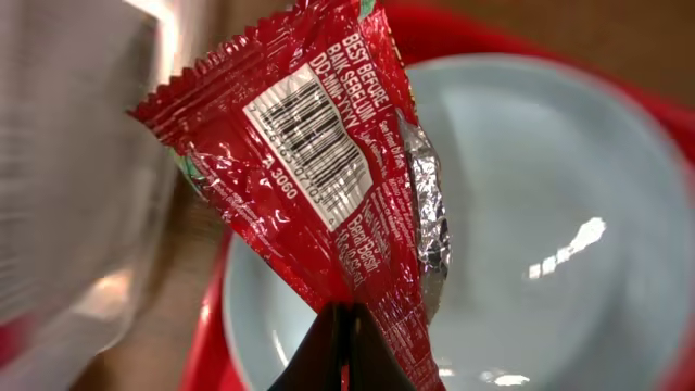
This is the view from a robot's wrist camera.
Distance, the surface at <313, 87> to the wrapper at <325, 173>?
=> Around 2.1 cm.
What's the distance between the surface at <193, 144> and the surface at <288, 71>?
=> Around 2.7 cm.
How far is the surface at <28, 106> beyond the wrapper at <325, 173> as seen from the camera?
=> Around 4.6 cm.
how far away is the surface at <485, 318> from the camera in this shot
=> Around 15.9 cm.
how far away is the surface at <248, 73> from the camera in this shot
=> Around 8.0 cm.
